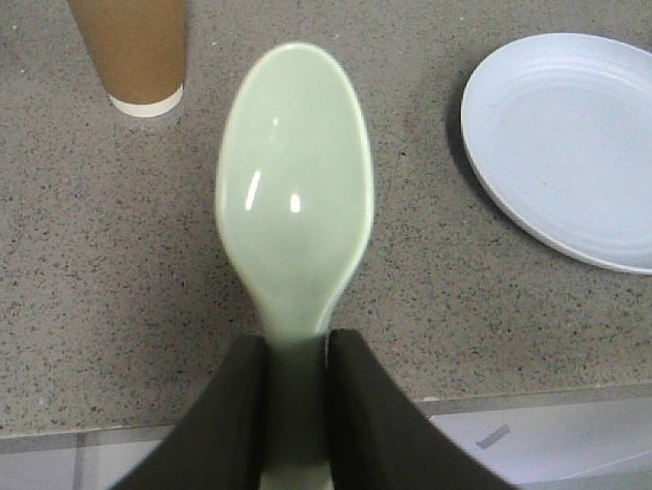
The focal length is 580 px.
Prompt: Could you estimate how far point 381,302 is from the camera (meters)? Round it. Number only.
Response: 0.39

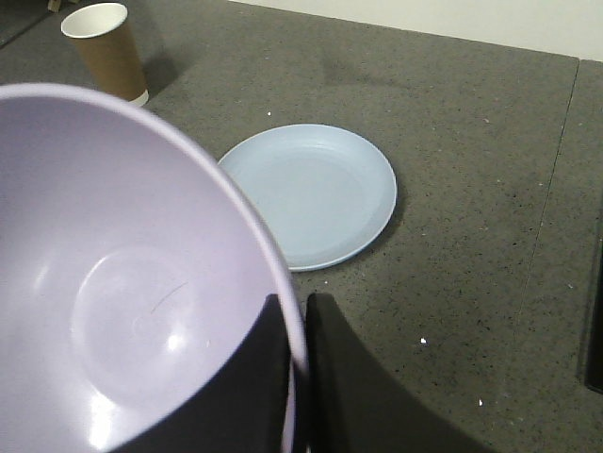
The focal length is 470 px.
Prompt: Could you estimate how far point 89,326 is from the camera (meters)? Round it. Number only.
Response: 0.16

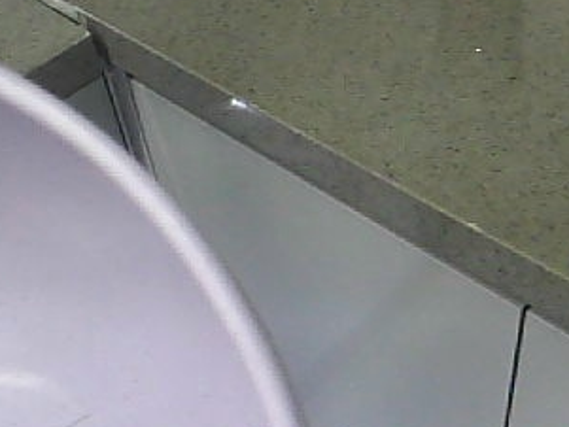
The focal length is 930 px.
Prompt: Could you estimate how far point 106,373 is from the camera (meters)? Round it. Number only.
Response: 0.15

